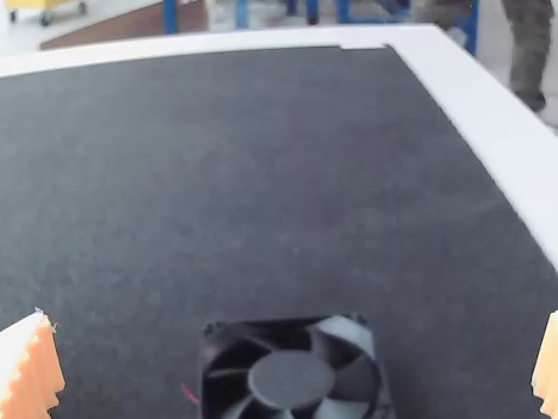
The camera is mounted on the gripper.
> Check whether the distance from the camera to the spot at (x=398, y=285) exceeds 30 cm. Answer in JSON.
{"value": true}
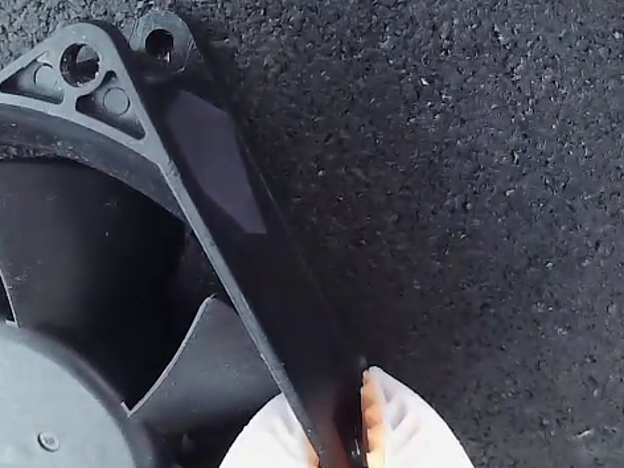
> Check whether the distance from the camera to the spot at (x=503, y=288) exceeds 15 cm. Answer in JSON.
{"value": false}
